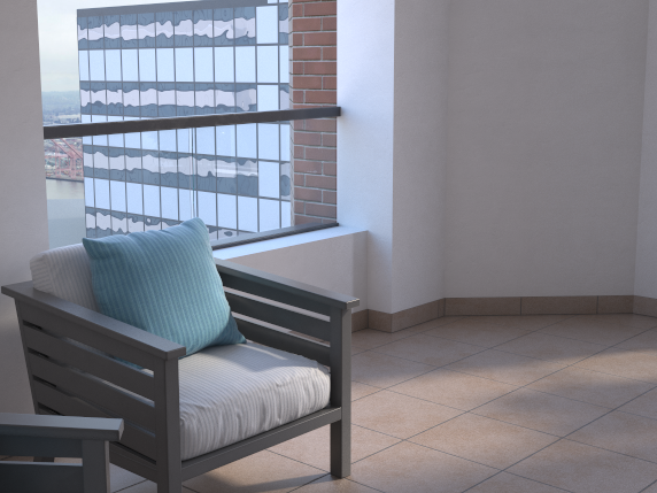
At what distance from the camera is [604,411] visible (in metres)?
3.97

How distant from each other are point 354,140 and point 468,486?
7.22ft

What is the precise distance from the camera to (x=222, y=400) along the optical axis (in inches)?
114

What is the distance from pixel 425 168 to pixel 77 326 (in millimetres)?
2574

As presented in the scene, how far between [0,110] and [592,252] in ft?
10.7

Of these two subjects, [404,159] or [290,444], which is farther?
[404,159]

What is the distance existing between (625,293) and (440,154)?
1.24 m

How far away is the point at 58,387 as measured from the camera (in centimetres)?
313

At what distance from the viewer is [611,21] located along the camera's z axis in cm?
517

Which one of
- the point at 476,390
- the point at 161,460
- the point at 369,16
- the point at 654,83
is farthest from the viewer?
the point at 654,83

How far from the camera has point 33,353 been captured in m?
3.12

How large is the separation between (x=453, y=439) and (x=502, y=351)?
46.1 inches

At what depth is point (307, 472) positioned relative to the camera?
11.0ft

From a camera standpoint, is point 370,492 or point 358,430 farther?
point 358,430

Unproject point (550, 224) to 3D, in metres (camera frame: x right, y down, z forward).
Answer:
(1.14, -0.11, 5.34)

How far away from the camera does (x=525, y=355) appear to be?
15.4ft

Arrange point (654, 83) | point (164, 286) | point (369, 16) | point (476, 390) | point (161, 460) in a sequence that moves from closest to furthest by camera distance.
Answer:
1. point (161, 460)
2. point (164, 286)
3. point (476, 390)
4. point (369, 16)
5. point (654, 83)

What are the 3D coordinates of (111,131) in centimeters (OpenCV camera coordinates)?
(-87, -46, 402)

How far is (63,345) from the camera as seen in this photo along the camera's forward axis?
9.80ft

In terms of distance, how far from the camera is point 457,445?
362 cm

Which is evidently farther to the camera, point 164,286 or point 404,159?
point 404,159

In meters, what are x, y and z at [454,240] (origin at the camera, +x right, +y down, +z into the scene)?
(0.65, -0.03, 5.32)

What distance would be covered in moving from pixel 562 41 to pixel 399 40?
90 centimetres
